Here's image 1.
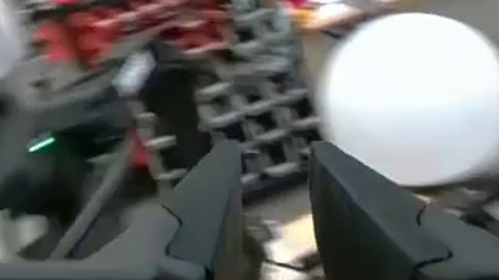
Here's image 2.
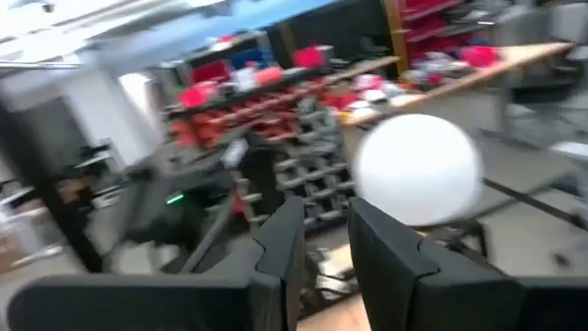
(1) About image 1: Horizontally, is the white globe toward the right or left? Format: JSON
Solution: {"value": "right"}
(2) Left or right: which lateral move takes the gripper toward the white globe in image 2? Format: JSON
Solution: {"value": "right"}
